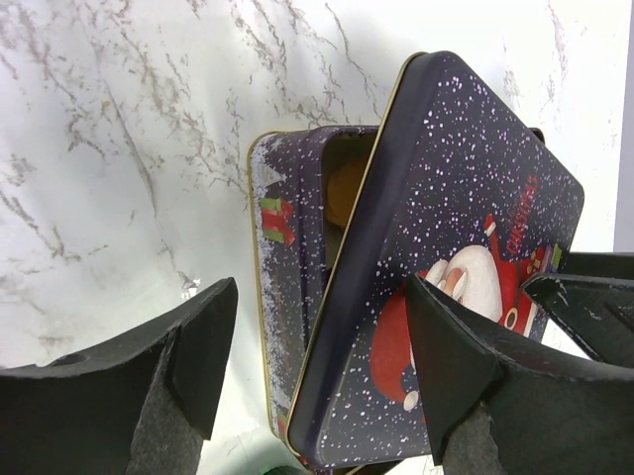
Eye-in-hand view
**Could you estimate how far the spot at pixel (x=404, y=375) is from the camera?**
15.9 cm

**The spot at pixel (x=309, y=414) or the spot at pixel (x=129, y=442), farther from camera?**
The spot at pixel (x=309, y=414)

**Measure the spot at pixel (x=243, y=342) to the spot at pixel (x=404, y=375), straight line.**
8.2 cm

**How far is the spot at pixel (x=309, y=414) away from the spot at pixel (x=408, y=270)?**
6.4 cm

**Is the spot at pixel (x=243, y=342) or the spot at pixel (x=301, y=381) the nearer one?**
The spot at pixel (x=301, y=381)

